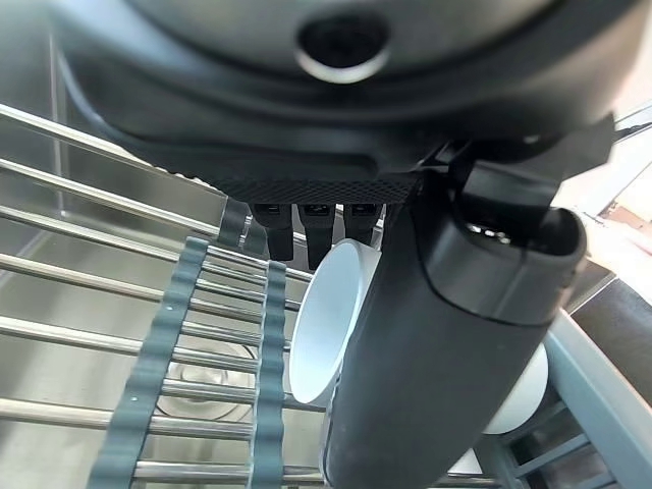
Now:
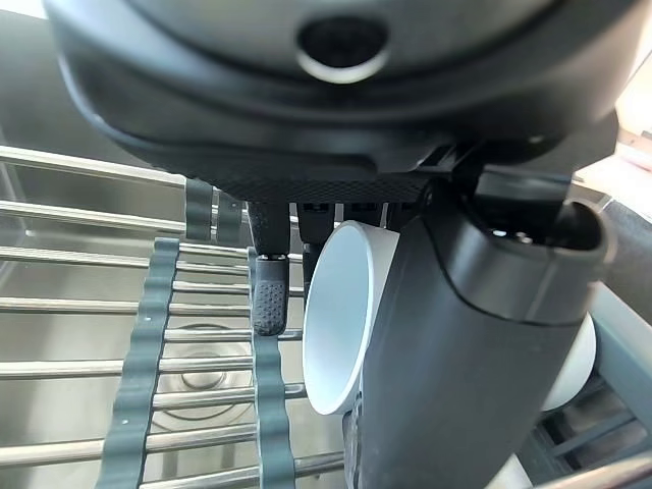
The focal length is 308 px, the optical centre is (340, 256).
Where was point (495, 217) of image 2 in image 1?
on the gripper
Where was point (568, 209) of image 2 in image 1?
on the gripper
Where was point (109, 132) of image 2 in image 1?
on the gripper
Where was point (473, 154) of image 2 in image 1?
on the gripper
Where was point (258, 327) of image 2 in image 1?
[268, 335]
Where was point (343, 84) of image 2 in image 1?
on the gripper
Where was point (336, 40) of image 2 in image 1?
on the gripper
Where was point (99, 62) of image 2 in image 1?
on the gripper
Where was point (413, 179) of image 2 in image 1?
on the gripper
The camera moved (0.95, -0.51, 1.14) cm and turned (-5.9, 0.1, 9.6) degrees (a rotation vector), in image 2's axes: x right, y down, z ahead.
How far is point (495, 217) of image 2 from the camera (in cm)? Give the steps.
Same point in image 1: it moves with the camera, so can't triangulate
Depth by eye ≈ 6.3 cm
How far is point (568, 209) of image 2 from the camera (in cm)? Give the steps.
Same point in image 1: it moves with the camera, so can't triangulate
Depth by eye ≈ 6.3 cm
